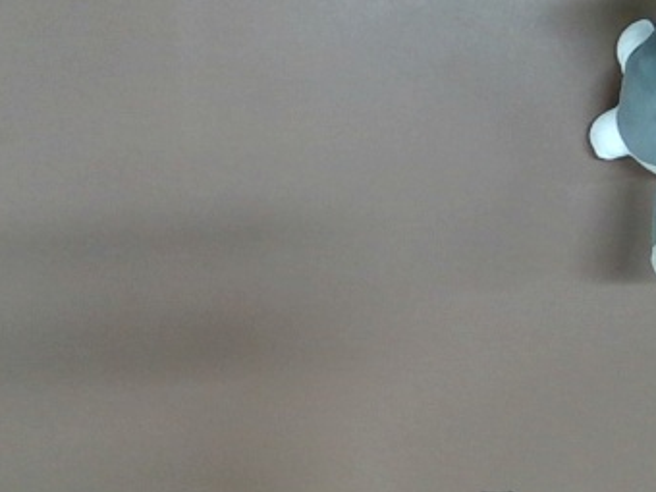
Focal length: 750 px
real distance the spot at pixel (78, 375) to the spot at pixel (382, 415)	27.7 cm
distance camera to the spot at pixel (78, 375)	66.7 cm
depth to the spot at pixel (624, 411)	67.3 cm
